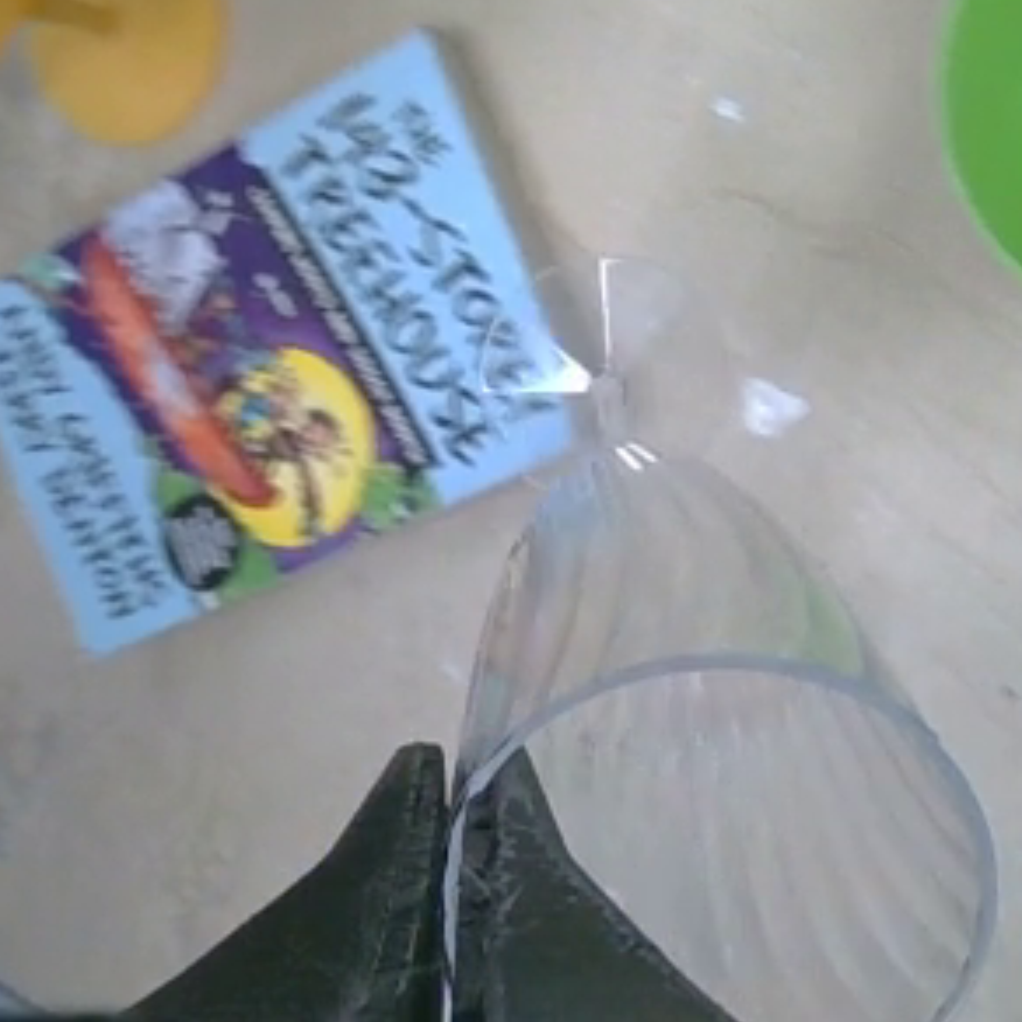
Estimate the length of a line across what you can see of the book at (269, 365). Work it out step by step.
Real span ≈ 12.7 cm
Endpoints: (182, 173), (349, 543)
Apparent span = sqrt((349 - 182)^2 + (543 - 173)^2) = 406 px
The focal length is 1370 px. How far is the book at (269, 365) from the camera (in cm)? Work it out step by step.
Depth = focal length * real span / apparent span = 1370 * 12.7 / 406 = 42.9 cm
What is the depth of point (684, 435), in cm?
40.6
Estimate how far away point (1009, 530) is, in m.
0.384
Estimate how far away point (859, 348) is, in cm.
38.7
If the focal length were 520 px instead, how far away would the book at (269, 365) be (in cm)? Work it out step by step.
Depth = focal length * real span / apparent span = 520 * 12.7 / 406 = 16.3 cm
